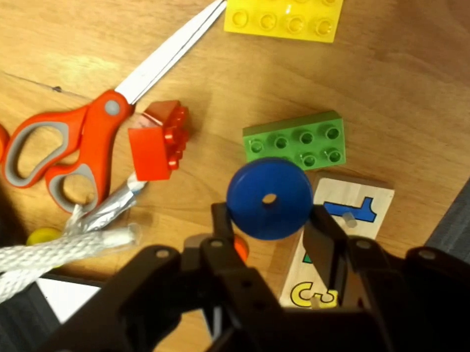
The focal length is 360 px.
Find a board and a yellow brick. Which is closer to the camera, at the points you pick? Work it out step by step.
Board: at (360, 190), depth ≈ 25.7 cm
Yellow brick: at (281, 23), depth ≈ 20.9 cm
Depths: 20.9 < 25.7
Closer to the camera: yellow brick
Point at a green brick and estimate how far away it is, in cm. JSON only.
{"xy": [294, 138], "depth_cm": 23.9}
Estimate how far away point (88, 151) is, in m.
0.265
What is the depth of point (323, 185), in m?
0.257
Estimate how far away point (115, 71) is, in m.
0.249
